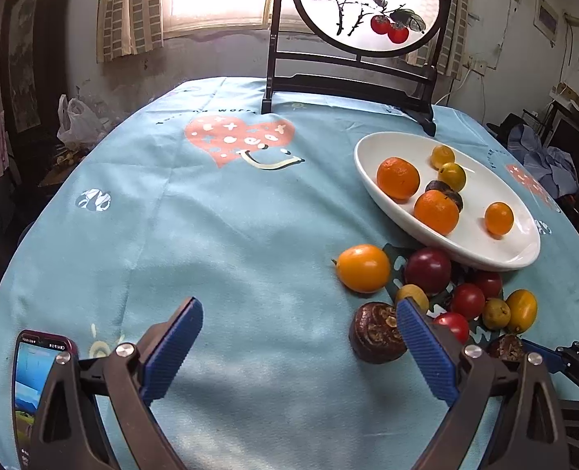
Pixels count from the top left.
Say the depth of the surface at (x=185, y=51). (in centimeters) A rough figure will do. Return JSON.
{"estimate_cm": 82}
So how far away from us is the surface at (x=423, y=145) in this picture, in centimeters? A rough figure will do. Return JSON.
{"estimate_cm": 32}
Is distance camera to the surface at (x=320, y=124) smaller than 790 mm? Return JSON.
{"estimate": true}
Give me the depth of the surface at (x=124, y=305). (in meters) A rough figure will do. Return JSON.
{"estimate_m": 0.15}
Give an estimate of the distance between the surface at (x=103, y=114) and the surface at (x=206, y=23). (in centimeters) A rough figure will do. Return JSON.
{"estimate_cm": 69}
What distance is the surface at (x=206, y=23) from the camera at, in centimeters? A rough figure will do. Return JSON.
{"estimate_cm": 74}
